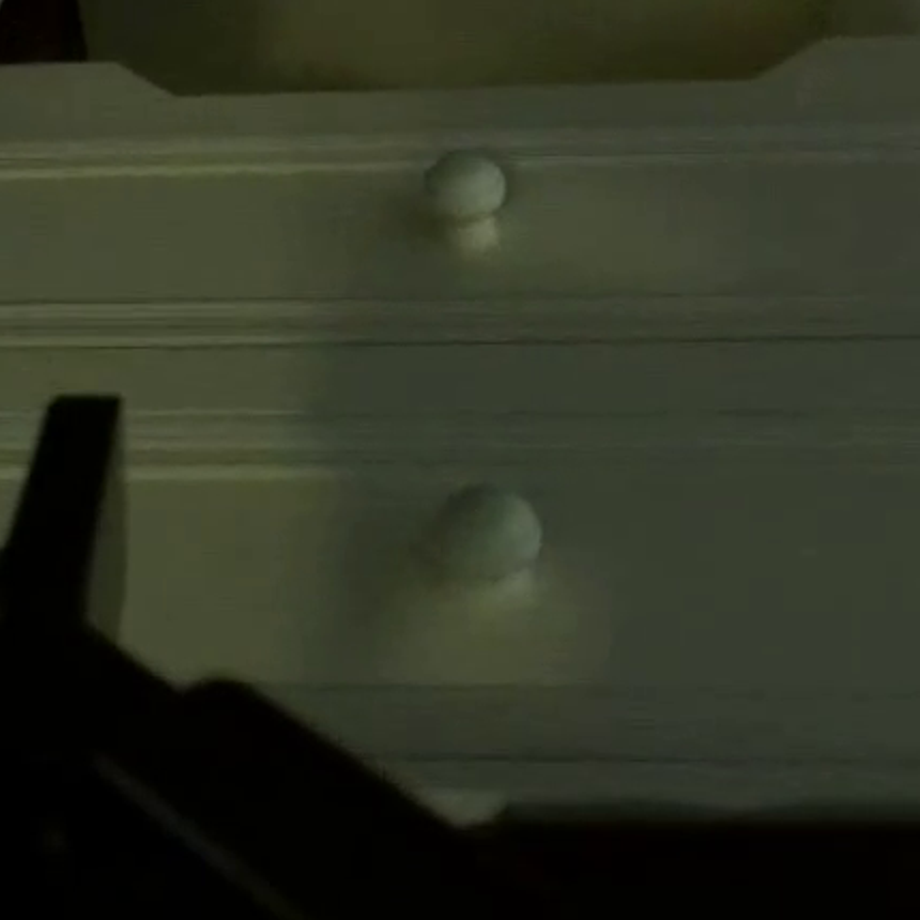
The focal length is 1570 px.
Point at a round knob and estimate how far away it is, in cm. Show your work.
Pixel: (486, 535)
Edges: (431, 534), (542, 534)
Size in the image = 542 - 431 = 111 px
Real size ≈ 2.0 cm
Distance = focal length · real size / size in the image = 1570 · 2.0 / 111 = 28.3 cm
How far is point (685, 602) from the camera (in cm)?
27.7
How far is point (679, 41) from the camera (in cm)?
75.3
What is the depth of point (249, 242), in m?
0.368
